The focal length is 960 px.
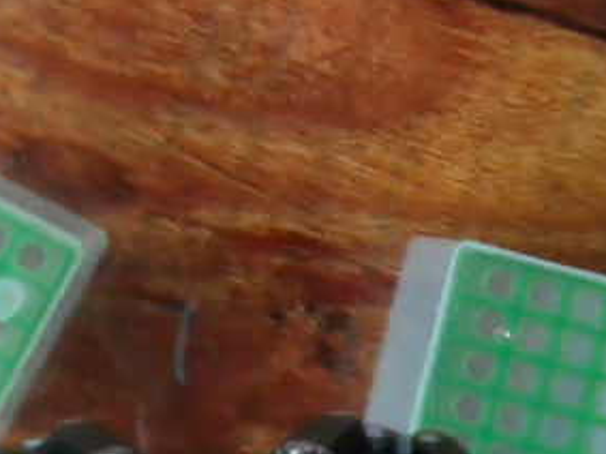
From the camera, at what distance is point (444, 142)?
51.5 cm

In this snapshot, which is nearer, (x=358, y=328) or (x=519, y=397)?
(x=519, y=397)

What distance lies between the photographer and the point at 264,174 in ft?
1.671

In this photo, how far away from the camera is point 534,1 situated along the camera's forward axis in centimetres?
51.5

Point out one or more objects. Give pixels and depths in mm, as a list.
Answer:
- grey-sided holder (540, 386): 388 mm

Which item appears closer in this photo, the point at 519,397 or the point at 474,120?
the point at 519,397

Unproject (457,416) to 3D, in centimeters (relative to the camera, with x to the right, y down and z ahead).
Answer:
(5.9, 7.3, 38.8)

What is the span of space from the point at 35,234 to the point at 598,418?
0.752 feet

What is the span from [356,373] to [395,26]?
0.184 meters

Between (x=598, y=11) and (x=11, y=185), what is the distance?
322mm

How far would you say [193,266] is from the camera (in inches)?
20.05

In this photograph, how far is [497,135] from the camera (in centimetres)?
51.6

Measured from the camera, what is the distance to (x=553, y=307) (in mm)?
388

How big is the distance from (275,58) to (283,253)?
103 millimetres

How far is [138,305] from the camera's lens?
508 mm

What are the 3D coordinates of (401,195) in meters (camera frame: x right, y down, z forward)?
(0.052, -0.017, 0.514)

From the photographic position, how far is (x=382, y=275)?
515mm
